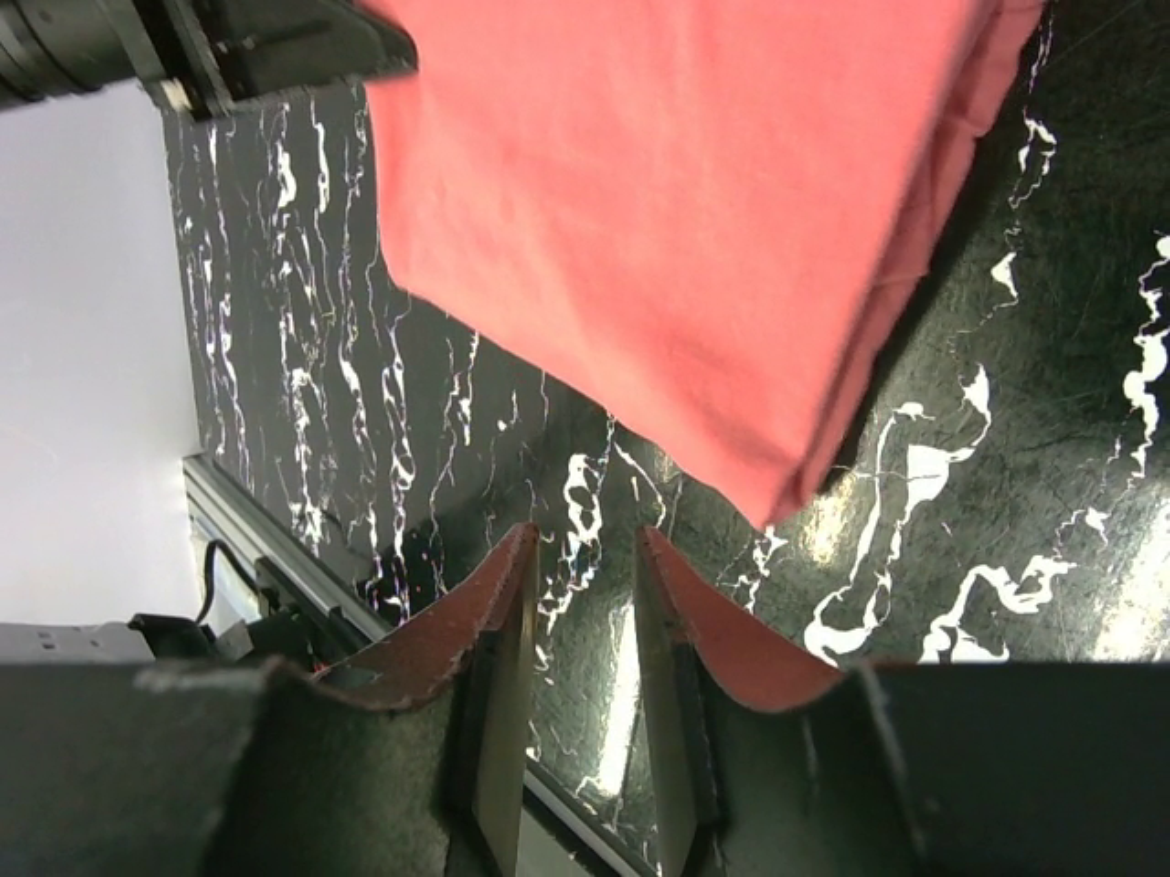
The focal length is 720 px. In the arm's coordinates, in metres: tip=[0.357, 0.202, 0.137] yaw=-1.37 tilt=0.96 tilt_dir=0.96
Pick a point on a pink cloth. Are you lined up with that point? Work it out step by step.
Pink cloth: pixel (684, 201)
Where the gripper would land if it went straight down: (822, 450)
Offset right in the picture ≈ -0.043 m
Offset up in the picture ≈ 0.075 m
Picture right, in the arm's axes = (cos(yaw), sin(yaw)) = (cos(-1.37), sin(-1.37)) = (0.199, -0.980)
Picture up, in the arm's axes = (-sin(yaw), cos(yaw)) = (0.980, 0.199)
Move = offset right × picture right + offset up × picture up = -0.043 × (0.199, -0.980) + 0.075 × (0.980, 0.199) = (0.065, 0.057) m
Target = tip + move = (0.357, 0.202) + (0.065, 0.057) = (0.422, 0.259) m
Distance to move = √(0.065² + 0.057²) = 0.086 m
Lined up (within 0.02 m)? 0.086 ≥ 0.02, so no
